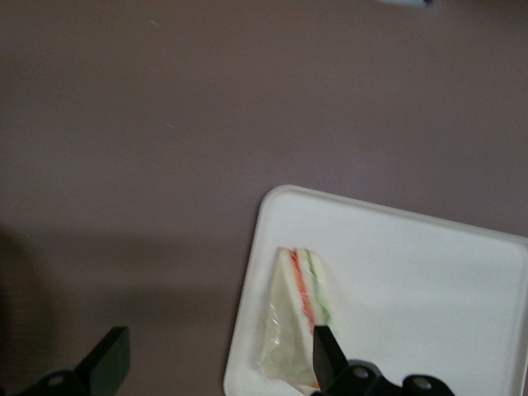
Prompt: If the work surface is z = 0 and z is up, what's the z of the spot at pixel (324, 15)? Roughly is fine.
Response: 0.00 m

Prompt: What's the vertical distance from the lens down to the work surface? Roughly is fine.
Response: 0.38 m

